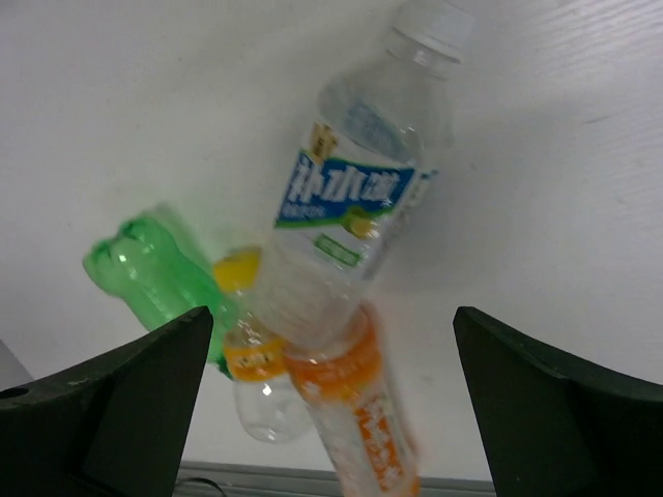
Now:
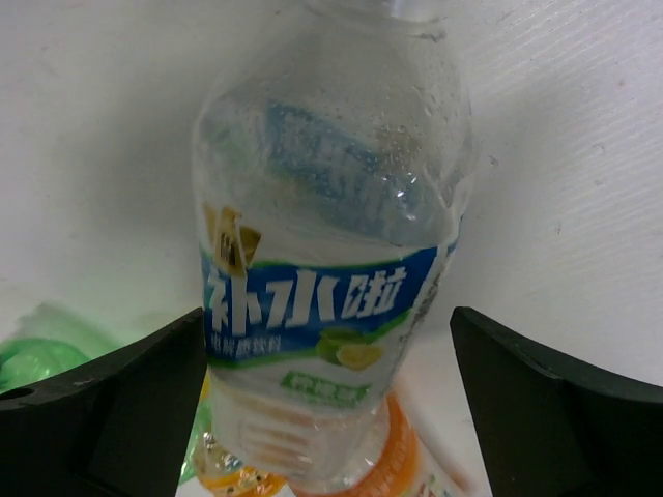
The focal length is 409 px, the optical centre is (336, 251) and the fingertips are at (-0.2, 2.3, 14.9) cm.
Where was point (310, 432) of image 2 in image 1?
[317, 291]
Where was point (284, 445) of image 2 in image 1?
[296, 304]
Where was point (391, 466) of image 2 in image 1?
[357, 360]
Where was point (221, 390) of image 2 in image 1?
[275, 246]
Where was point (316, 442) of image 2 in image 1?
[318, 302]
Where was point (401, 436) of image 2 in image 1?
[369, 346]
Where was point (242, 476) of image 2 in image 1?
[256, 354]
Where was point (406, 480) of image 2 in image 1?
[365, 376]
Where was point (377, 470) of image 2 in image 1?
[347, 358]
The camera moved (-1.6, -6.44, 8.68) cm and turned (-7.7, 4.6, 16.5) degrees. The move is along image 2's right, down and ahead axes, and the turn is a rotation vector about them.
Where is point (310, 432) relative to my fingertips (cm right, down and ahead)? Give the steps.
In image 1: (317, 291)
Lens distortion: small
Corrected for the turn = (317, 291) rotated by (7.7, -4.6, -16.5) degrees = (289, 245)
Disparity in y = 245 - 432 = -187 px
Pixels from centre = 245 - 251 = -6 px
Depth = (focal length · move down - pixels from centre · move ahead) / disparity = (409 · (-6.44) - (-6) · 8.68) / (-187) = (-2633.96 - (-52.08)) / (-187) = -2581.88 / (-187) = 13.8 cm
Right of the camera = (x - centre x) · depth / focal length = (310 - 336) · 13.8 / 409 = -0.9 cm
Down from the camera = (y - centre y) · depth / focal length = (432 - 251) · 13.8 / 409 = 6.1 cm
From the fingertips = (right, down, depth) - fingertips = (-0.9, 6.1, 13.8) - (-0.2, 2.3, 14.9) = (-0.7, 3.8, -1.1) cm
Would the fingertips close on that exact spot? maybe
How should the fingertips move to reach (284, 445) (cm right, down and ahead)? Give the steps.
In image 1: (296, 304)
Lens distortion: small
Corrected for the turn = (296, 304) rotated by (7.7, -4.6, -16.5) degrees = (272, 264)
Disparity in y = 264 - 445 = -181 px
Pixels from centre = 264 - 251 = 13 px
Depth = (focal length · move down - pixels from centre · move ahead) / disparity = (409 · (-6.44) - 13 · 8.68) / (-181) = (-2633.96 - 112.84) / (-181) = -2746.8 / (-181) = 15.2 cm
Right of the camera = (x - centre x) · depth / focal length = (284 - 336) · 15.2 / 409 = -1.9 cm
Down from the camera = (y - centre y) · depth / focal length = (445 - 251) · 15.2 / 409 = 7.2 cm
From the fingertips = (right, down, depth) - fingertips = (-1.9, 7.2, 15.2) - (-0.2, 2.3, 14.9) = (-1.7, 4.9, 0.3) cm
Would the fingertips close on that exact spot? no
